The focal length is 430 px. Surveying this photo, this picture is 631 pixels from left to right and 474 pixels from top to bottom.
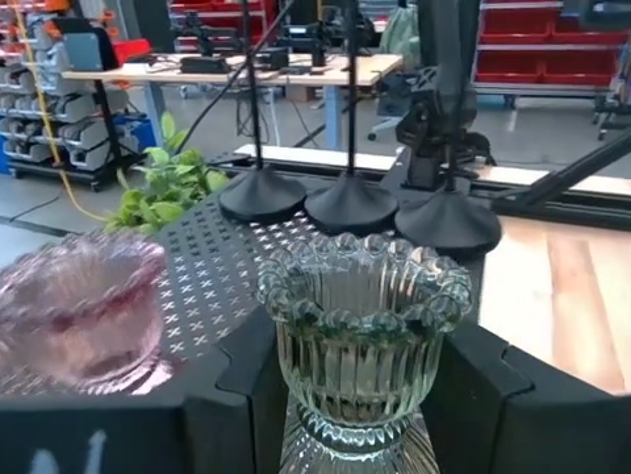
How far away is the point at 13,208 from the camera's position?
8.697 feet

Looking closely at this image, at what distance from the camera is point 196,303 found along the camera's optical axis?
0.228 metres

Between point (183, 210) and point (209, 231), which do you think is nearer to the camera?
point (209, 231)

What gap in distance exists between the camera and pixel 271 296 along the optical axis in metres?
0.082

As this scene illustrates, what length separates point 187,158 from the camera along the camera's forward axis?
430mm

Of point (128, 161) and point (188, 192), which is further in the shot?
point (128, 161)

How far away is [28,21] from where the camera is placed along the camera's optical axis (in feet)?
7.971

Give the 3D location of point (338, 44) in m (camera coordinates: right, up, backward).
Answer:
(0.114, 0.969, -2.144)

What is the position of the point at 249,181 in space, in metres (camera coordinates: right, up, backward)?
(-0.051, 0.042, -0.323)

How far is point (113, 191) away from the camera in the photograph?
9.275ft

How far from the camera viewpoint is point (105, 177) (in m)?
2.927

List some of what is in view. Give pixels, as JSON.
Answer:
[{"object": "greenish glass holder", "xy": [362, 335]}]

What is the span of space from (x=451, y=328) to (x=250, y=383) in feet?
0.131

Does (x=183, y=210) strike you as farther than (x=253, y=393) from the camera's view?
Yes

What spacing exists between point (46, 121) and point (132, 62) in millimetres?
739

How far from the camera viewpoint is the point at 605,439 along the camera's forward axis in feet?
0.139

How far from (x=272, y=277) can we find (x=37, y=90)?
3.118 m

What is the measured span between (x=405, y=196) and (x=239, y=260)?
0.386 meters
